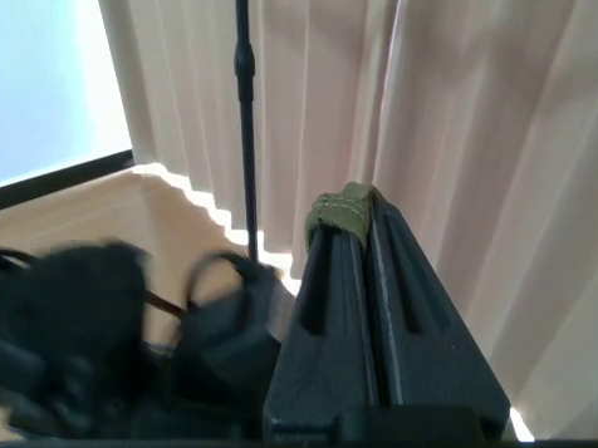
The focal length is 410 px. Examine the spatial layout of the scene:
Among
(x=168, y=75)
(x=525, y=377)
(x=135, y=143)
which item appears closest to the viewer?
(x=525, y=377)

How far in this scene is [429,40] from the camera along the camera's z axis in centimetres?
66.7

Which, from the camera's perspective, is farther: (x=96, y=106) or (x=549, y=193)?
(x=96, y=106)

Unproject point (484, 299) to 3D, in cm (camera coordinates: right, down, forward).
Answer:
(40.7, 16.5, 86.1)

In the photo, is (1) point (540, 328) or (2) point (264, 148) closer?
(1) point (540, 328)

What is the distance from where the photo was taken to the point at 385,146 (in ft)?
2.738

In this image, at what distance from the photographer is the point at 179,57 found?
3.808ft

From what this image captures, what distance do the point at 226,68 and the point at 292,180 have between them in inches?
12.88

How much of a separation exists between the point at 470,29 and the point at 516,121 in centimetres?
16.5

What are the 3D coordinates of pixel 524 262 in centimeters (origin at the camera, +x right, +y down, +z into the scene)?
(44.0, 7.6, 76.0)

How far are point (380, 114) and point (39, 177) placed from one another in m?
1.527

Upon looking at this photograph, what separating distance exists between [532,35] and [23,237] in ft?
5.223

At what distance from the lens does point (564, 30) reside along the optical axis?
1.771ft

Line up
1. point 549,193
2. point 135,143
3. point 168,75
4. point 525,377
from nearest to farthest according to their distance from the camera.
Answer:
point 549,193 < point 525,377 < point 168,75 < point 135,143

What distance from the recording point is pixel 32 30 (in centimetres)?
148.8

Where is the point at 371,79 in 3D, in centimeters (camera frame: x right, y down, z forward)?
(14.3, -28.2, 78.9)

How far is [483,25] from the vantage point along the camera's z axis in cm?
61.5

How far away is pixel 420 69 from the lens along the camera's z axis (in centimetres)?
69.9

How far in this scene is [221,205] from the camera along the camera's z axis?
4.528ft

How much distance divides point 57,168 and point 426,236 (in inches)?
62.78

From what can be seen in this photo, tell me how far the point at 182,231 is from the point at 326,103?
0.799 m

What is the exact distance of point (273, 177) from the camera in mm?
1125

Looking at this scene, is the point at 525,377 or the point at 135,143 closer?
the point at 525,377
